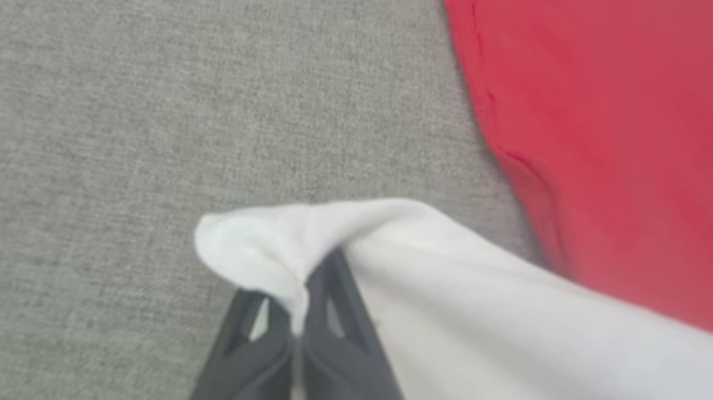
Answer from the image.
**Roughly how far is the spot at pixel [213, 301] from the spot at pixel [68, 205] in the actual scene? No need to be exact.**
38 mm

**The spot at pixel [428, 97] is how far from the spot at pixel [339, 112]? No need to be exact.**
29 mm

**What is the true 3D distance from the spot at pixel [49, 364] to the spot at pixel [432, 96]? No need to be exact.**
122 mm

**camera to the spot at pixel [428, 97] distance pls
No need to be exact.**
178 mm

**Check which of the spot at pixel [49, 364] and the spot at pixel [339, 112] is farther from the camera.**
the spot at pixel [339, 112]

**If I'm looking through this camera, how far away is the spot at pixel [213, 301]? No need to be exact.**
120 mm

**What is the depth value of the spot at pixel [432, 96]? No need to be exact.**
179 mm

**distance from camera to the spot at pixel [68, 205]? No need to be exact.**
126 mm

